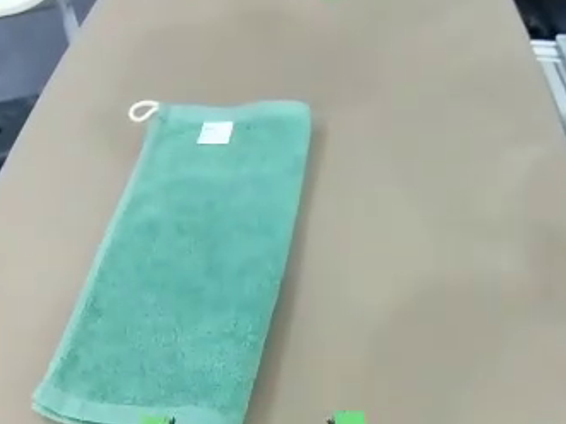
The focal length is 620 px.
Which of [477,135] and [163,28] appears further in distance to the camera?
[163,28]

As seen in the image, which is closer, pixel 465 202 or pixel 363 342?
pixel 363 342

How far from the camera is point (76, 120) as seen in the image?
0.68 metres

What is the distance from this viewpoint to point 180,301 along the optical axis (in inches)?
19.34

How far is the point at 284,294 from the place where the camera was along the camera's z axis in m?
0.49

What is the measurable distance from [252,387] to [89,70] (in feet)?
1.63

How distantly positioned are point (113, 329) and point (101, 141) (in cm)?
24.8

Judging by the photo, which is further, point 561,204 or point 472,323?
point 561,204

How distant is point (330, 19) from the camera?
76.7 centimetres

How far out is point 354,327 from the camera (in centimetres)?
46.2

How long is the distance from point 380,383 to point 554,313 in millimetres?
153

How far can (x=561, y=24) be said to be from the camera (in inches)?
89.20

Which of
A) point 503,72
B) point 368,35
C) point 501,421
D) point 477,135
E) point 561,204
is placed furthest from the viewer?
point 368,35

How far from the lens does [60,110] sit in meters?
0.70

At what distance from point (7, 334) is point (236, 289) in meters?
0.20

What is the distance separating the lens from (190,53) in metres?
0.75

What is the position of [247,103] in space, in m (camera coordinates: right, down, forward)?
(-0.038, -0.117, 0.662)

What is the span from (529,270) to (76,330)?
0.38m

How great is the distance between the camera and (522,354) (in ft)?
1.41

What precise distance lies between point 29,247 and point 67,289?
0.07 meters

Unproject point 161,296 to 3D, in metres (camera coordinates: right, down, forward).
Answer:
(-0.099, 0.068, 0.497)

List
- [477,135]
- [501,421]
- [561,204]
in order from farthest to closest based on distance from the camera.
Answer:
1. [477,135]
2. [561,204]
3. [501,421]

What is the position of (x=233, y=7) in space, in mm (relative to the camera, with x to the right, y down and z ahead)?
(-65, -279, 814)
